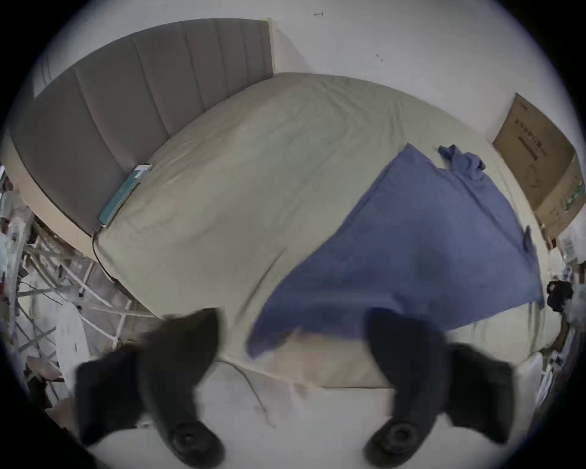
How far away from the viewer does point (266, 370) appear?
0.13 m

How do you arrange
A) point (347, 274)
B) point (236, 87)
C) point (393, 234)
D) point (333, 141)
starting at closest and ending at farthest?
point (347, 274), point (393, 234), point (333, 141), point (236, 87)

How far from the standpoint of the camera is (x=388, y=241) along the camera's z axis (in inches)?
7.24

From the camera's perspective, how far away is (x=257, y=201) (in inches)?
8.52

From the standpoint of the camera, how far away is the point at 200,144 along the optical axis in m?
0.30

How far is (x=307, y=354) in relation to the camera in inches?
5.23

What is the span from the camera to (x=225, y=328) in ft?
0.47

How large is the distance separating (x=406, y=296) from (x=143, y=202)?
16.12 inches

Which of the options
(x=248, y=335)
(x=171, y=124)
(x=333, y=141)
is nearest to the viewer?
(x=248, y=335)

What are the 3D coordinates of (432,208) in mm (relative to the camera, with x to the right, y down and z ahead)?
(219, -42, 213)

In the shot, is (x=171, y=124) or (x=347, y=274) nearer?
(x=347, y=274)

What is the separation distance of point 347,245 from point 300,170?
13.1 cm

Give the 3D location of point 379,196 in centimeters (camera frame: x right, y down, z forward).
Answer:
(12.1, -5.4, 21.9)

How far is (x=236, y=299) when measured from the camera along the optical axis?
158 millimetres

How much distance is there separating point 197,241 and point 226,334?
0.11 metres

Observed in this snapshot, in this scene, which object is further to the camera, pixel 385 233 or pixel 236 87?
pixel 236 87

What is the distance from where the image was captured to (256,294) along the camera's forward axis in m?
0.16

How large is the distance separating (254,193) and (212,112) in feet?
1.38

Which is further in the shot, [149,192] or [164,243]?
[149,192]

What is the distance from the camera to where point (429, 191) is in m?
0.23

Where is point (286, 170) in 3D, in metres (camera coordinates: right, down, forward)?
(-0.010, -0.095, 0.245)

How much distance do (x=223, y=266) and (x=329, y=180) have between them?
17.6 centimetres

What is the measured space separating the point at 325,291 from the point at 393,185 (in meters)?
0.19
